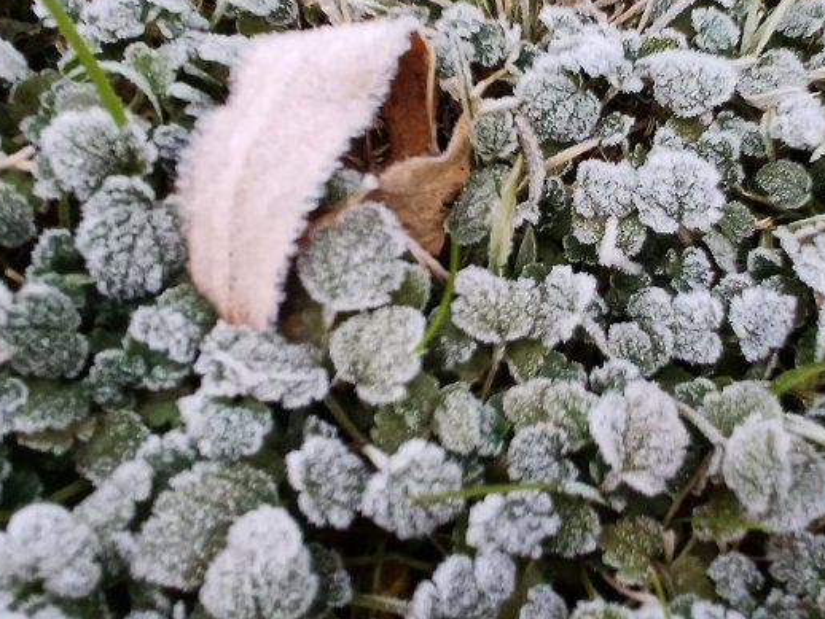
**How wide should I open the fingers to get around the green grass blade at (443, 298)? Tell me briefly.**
2 mm

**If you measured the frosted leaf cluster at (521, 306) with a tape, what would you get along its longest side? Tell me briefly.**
Probably 21 mm.

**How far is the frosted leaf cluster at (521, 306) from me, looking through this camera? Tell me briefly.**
About 179 mm from the camera.

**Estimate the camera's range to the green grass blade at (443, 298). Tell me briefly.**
The camera is 176 mm from the green grass blade at (443, 298).

